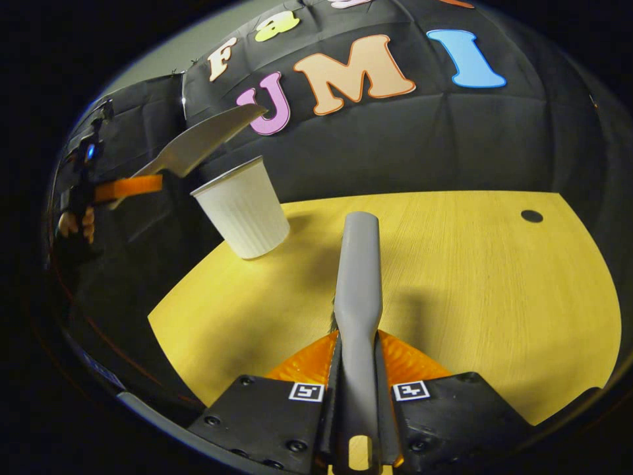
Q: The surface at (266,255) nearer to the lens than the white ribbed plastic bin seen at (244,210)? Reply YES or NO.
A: NO
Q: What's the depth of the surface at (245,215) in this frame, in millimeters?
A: About 408 millimeters.
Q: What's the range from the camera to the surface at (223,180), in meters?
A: That's 0.364 meters.
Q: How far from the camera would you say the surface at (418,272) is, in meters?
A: That's 0.258 meters.
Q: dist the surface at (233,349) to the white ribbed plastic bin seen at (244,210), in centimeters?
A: Around 28.3 centimeters.
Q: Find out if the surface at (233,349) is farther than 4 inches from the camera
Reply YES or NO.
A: YES
